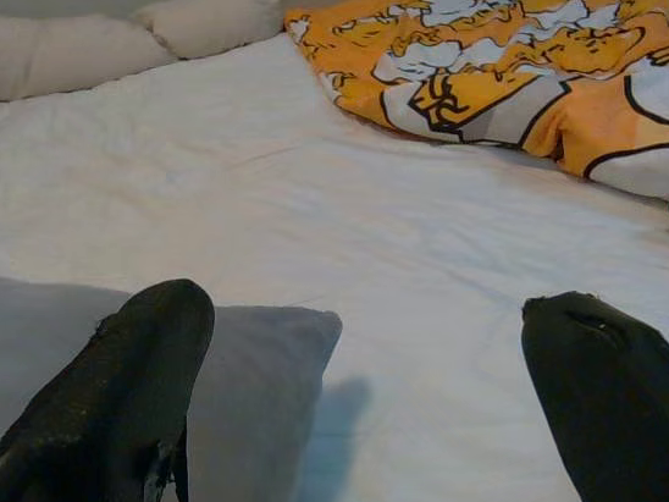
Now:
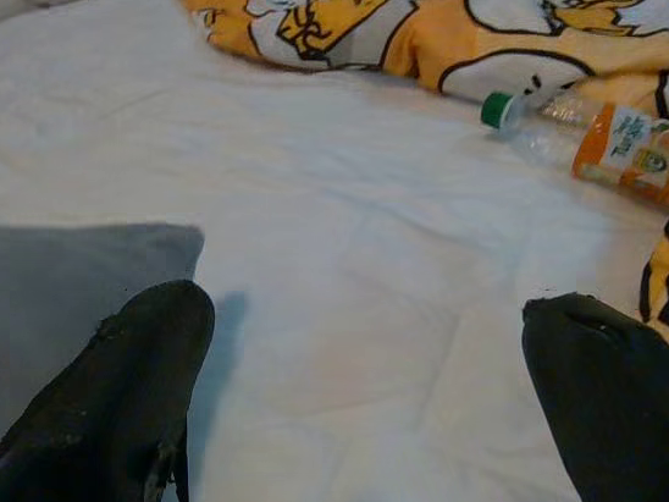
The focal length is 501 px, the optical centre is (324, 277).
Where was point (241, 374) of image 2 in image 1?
[359, 479]
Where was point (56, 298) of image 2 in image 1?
[200, 392]
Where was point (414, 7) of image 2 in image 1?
[565, 89]
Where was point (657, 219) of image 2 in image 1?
out of view
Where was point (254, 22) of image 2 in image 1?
[387, 90]
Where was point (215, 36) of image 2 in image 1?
[343, 99]
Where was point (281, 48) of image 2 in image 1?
[411, 117]
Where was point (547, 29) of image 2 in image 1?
out of view
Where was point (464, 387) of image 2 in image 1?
out of view
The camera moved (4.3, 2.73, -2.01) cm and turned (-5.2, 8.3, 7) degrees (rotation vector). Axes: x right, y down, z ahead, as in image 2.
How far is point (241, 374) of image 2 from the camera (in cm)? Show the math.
Same point in image 1: (359, 479)
Lens distortion: small
With the camera's turn undone = (359, 479) rotated by (5.2, -8.3, -7) degrees = (307, 426)
Parallax in x = 307 − 241 = 66 px
Pixels from centre = 307 − 324 = -17 px
Depth = (focal length × move right − pixels from centre × move ahead) ÷ parallax = (501 × 4.3 − (-17) × (-2.01)) ÷ 66 = (2154.3 − 34.17) ÷ 66 = 2120.13 ÷ 66 = 32.1 cm
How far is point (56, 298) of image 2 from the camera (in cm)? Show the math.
Same point in image 1: (200, 392)
Lens distortion: small
With the camera's turn undone = (200, 392) rotated by (5.2, -8.3, -7) degrees = (136, 368)
Parallax in x = 136 − 56 = 80 px
Pixels from centre = 136 − 324 = -188 px
Depth = (focal length × move right − pixels from centre × move ahead) ÷ parallax = (501 × 4.3 − (-188) × (-2.01)) ÷ 80 = (2154.3 − 377.88) ÷ 80 = 1776.42 ÷ 80 = 22.2 cm
